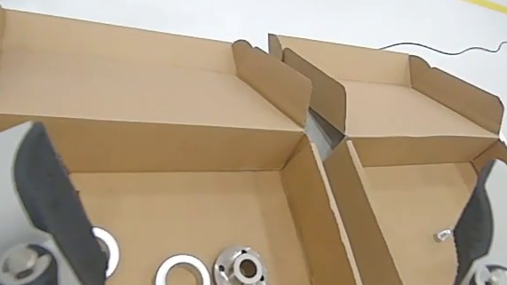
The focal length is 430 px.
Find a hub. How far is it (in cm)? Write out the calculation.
Pixel: (241, 276)
Edge pixels: (211, 275), (266, 275)
Apparent span = 266 - 211 = 55 px
True span ≈ 5.2 cm
Distance = focal length · true span / apparent span = 430 · 5.2 / 55 = 40.7 cm
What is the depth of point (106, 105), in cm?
40.1
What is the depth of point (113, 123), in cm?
37.6
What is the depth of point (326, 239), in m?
0.432
